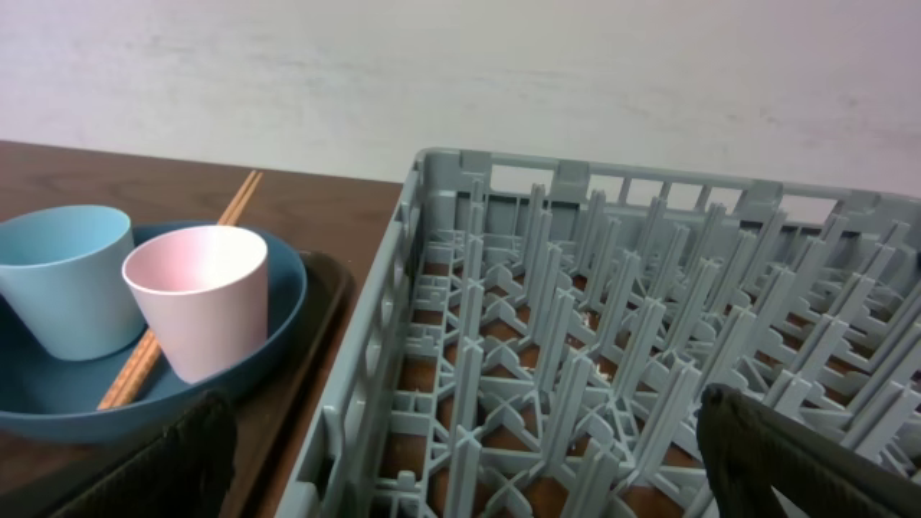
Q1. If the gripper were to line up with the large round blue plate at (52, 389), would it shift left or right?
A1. left

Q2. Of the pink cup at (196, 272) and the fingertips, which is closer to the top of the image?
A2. the pink cup at (196, 272)

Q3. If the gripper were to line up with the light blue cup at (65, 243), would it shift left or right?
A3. left

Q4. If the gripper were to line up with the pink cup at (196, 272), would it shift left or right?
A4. left

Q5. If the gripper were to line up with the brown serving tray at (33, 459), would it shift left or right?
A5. left

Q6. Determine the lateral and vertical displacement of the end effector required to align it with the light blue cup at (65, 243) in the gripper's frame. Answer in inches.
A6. 10.2 inches to the left, 1.8 inches down

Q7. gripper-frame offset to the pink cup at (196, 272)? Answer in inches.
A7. 6.7 inches to the left, 2.5 inches down, 7.8 inches forward

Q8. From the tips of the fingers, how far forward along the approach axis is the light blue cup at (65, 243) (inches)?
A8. 8.1 inches

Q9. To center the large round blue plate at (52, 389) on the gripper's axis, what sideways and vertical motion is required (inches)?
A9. 9.9 inches to the left, 4.8 inches down

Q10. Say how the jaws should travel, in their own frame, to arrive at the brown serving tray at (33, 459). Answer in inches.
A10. 9.0 inches to the left, 5.2 inches down, 4.3 inches forward

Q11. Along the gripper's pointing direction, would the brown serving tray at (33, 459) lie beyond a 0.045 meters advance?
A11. yep

